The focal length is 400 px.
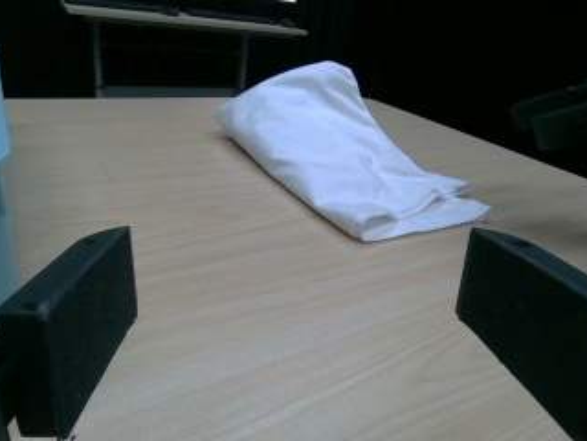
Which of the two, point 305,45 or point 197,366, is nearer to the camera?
point 197,366

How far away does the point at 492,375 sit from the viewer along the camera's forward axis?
200mm

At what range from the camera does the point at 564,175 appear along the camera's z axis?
50.9 centimetres

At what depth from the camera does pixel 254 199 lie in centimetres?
32.8

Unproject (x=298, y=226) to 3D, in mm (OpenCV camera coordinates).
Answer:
(3, 5, 298)

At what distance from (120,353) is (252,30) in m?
1.825

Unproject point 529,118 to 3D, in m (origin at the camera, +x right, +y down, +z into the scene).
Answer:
(0.202, -0.088, 0.357)

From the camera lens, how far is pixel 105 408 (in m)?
0.150

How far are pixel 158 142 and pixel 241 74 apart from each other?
1905 mm

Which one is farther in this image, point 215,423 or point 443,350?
point 443,350

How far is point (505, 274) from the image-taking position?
0.291 ft

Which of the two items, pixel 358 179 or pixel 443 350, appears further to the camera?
pixel 358 179

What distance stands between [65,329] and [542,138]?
0.306 metres

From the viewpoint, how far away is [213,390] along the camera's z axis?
166 millimetres

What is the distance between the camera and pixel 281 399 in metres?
0.167

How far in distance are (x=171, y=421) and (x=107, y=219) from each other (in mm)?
163

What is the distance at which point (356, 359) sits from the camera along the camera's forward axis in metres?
0.194
